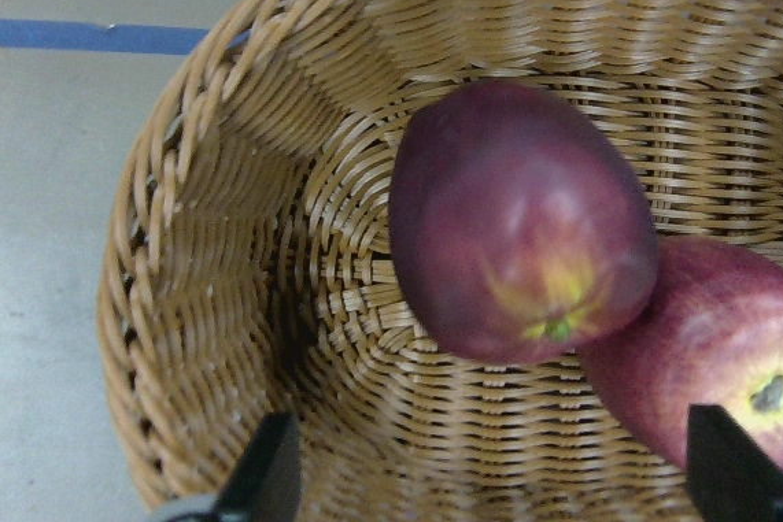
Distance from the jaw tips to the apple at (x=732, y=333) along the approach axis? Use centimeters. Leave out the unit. 2.4
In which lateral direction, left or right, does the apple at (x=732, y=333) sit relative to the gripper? right
